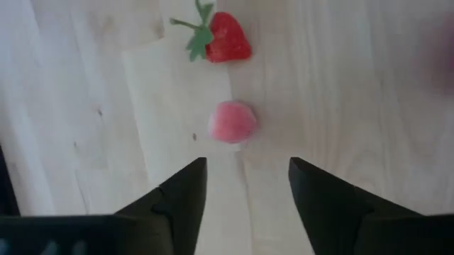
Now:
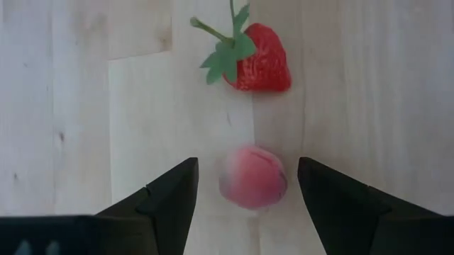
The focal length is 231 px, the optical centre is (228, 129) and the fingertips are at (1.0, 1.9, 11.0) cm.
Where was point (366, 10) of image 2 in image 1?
out of view
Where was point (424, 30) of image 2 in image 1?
out of view
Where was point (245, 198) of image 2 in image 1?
[227, 137]
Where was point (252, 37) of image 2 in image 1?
[215, 24]
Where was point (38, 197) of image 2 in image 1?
[93, 158]
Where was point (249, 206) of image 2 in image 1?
[230, 142]
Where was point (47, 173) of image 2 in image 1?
[95, 140]
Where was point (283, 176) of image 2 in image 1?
[252, 120]
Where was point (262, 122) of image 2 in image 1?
[236, 83]
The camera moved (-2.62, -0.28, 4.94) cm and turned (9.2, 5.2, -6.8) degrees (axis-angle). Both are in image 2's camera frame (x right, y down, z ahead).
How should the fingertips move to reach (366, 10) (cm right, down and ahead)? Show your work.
Match in image 1: out of view, so can't triangulate
Depth ≈ 11.4 cm
Right of the camera ≈ 6.9 cm
Down from the camera ≈ -6.0 cm
Offset = (right, down, depth) - fingertips = (6.9, -6.0, 11.4) - (1.0, 1.9, 11.0) = (5.9, -7.9, 0.4) cm
Between the fingers? no
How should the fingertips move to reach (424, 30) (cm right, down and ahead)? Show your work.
Match in image 1: out of view, so can't triangulate
Depth ≈ 10.8 cm
Right of the camera ≈ 9.3 cm
Down from the camera ≈ -4.7 cm
Offset = (right, down, depth) - fingertips = (9.3, -4.7, 10.8) - (1.0, 1.9, 11.0) = (8.3, -6.6, -0.2) cm
Between the fingers? no
